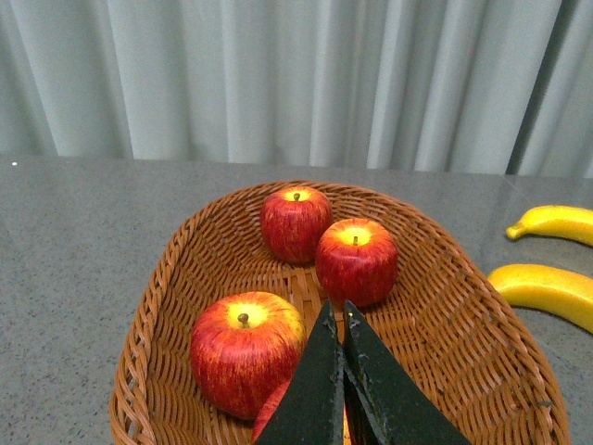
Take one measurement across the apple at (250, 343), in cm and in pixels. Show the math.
Actual span ≈ 7.0 cm
Edge pixels: (203, 393), (289, 304)
Span in the image = √((289 - 203)² + (393 - 304)²) = 124 px
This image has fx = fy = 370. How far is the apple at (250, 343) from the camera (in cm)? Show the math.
Depth = focal length × actual span / span in the image = 370 × 7.0 / 124 = 20.9 cm
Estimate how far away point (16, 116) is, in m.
0.652
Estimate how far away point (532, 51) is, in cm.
53.6
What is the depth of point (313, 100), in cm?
60.4
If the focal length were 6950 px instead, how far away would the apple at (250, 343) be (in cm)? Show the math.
Depth = focal length × actual span / span in the image = 6950 × 7.0 / 124 = 392.3 cm
